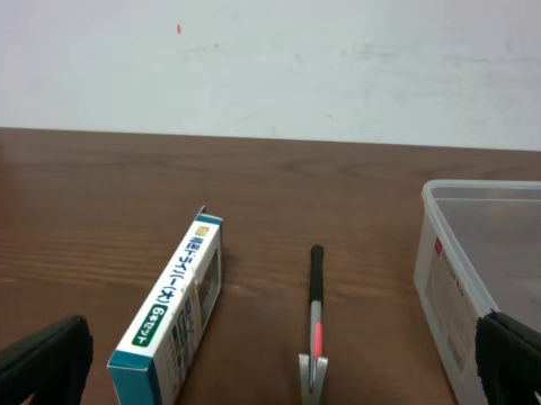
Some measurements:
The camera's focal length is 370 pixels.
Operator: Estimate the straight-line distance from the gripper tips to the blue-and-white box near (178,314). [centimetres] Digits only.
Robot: 14.6
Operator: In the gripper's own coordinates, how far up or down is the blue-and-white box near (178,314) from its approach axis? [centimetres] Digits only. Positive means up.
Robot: -8.5
